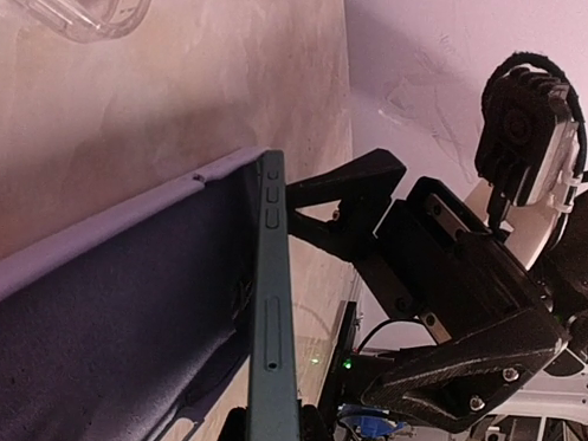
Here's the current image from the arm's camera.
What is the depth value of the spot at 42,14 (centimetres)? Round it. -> 6
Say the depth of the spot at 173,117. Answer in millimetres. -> 117
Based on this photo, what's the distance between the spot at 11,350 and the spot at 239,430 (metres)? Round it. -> 0.05
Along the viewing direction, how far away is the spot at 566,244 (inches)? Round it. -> 8
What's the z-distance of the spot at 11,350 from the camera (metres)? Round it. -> 0.06
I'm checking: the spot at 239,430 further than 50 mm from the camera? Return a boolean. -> True
